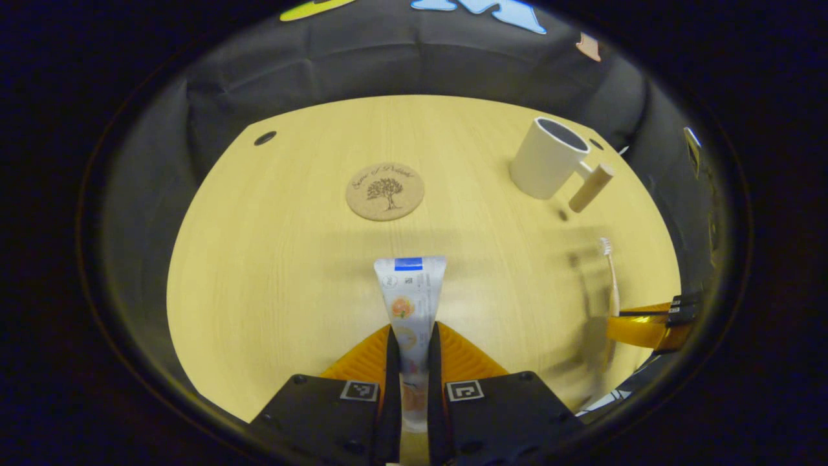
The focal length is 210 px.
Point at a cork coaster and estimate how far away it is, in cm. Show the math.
Position in the image: (386, 189)
Endpoints: (346, 191), (424, 191)
Apparent size = 424 - 346 = 78 px
True size ≈ 10.3 cm
Depth = focal length * true size / apparent size = 210 * 10.3 / 78 = 27.7 cm
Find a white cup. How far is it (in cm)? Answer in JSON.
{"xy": [553, 151], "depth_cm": 18.4}
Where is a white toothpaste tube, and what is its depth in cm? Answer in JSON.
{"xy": [409, 276], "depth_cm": 11.1}
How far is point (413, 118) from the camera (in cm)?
37.5
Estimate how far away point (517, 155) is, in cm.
25.3
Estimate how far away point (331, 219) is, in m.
0.24
